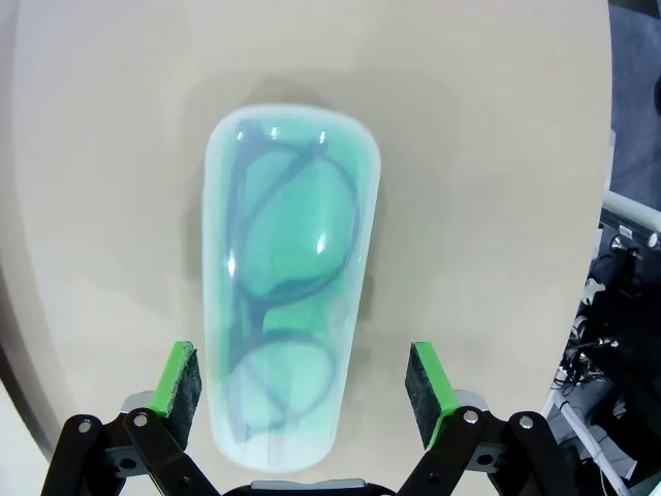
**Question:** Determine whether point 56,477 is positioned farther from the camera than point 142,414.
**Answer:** nope

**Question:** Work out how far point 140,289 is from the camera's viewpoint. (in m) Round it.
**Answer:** 0.16m

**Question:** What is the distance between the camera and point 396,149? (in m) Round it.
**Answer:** 0.15m

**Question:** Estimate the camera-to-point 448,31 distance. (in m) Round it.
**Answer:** 0.13m

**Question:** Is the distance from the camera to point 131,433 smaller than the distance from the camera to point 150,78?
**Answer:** yep

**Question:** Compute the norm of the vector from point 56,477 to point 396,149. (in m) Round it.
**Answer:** 0.16m

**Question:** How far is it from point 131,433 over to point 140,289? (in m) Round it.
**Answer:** 0.10m

